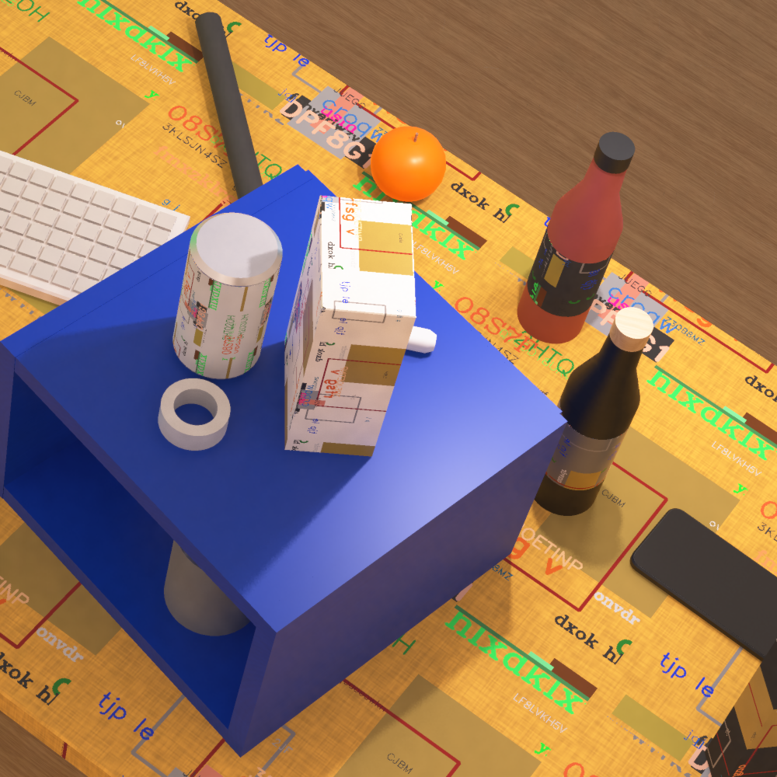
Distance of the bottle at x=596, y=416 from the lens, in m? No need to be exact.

Maybe 1.9 meters.

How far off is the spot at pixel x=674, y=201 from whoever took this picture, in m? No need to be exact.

Looks like 3.3 meters.

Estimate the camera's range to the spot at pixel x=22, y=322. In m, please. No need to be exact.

Estimated at 2.0 meters.

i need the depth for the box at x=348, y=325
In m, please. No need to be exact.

1.6 meters from the camera.

